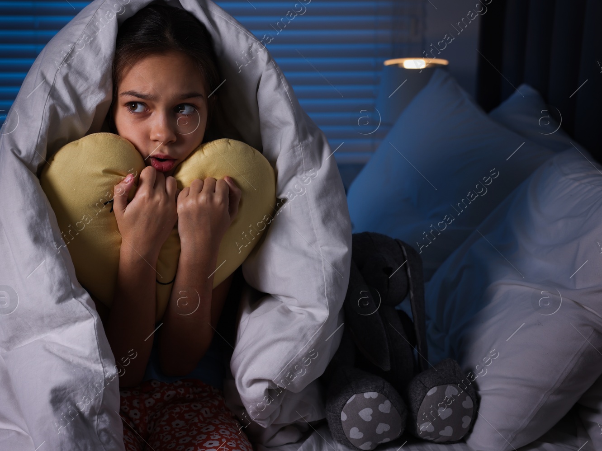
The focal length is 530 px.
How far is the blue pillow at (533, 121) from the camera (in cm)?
154.1
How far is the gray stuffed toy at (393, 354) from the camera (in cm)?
93.0
